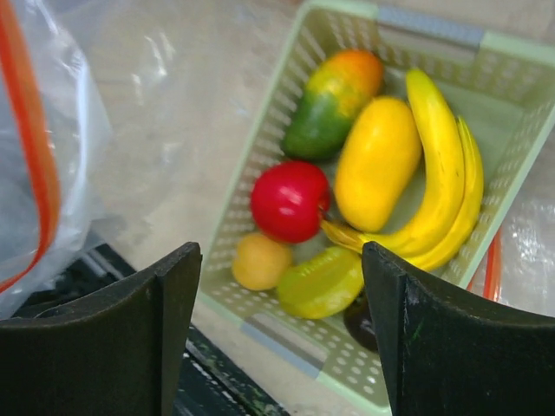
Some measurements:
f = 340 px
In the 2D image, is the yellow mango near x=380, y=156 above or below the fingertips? Above
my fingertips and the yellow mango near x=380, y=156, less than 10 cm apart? No
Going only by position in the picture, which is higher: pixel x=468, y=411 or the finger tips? The finger tips
